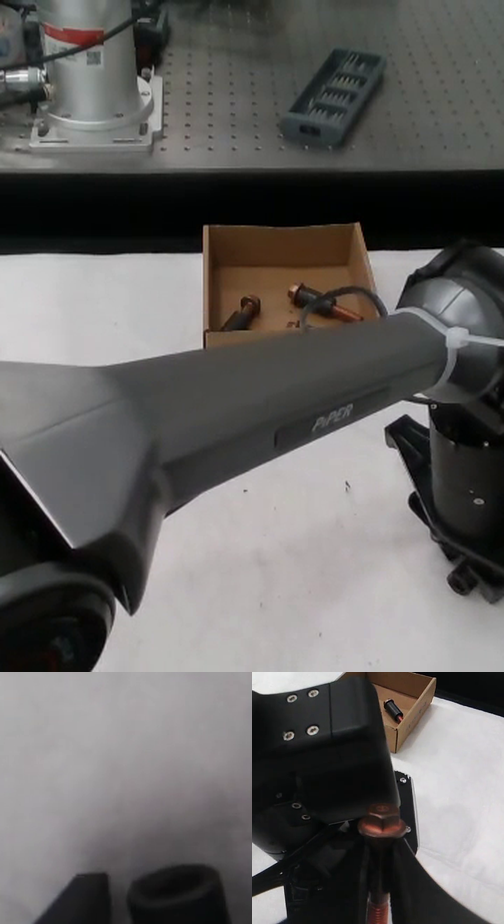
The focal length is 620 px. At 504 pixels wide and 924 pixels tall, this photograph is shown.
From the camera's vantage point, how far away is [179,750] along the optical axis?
0.385ft

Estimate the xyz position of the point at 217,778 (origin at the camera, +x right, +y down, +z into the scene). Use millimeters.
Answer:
(18, -4, 118)

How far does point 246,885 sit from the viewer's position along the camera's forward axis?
0.406 feet

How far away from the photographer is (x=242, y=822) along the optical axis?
121 millimetres

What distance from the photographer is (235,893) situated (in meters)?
0.124

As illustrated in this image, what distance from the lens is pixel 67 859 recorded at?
0.124 m

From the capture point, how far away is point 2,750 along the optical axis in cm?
11.8

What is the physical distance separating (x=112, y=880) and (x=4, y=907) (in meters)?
0.022

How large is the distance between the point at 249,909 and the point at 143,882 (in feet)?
0.075

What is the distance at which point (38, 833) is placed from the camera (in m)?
0.122

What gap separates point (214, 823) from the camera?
0.396 ft

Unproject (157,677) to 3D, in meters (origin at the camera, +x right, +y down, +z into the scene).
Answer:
(0.006, -0.022, 0.114)

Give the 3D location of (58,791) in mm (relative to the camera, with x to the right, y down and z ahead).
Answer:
(-13, -1, 120)

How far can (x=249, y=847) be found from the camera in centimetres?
12.2
